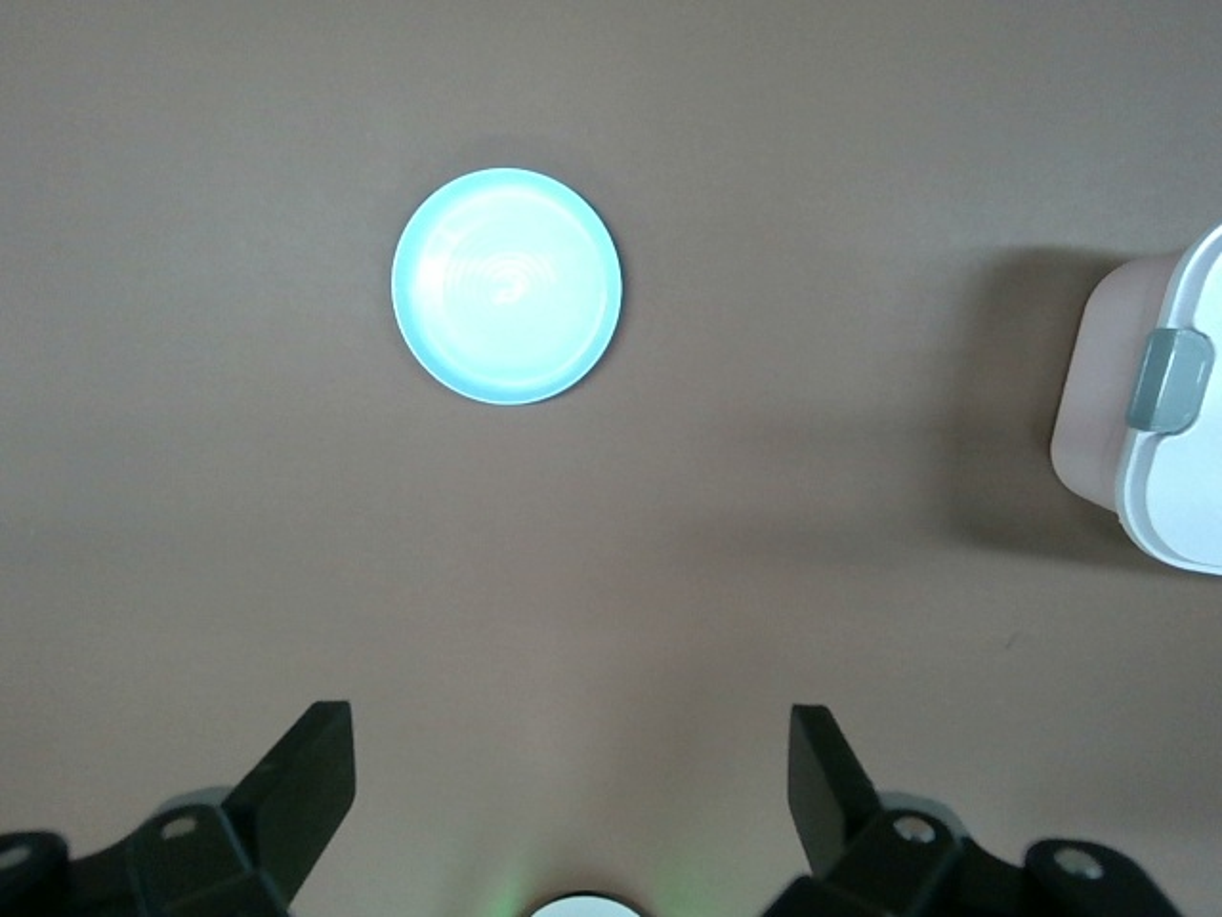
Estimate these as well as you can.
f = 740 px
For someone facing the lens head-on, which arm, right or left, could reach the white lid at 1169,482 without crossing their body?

Left.

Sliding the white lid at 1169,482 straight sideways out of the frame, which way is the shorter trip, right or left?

Right.

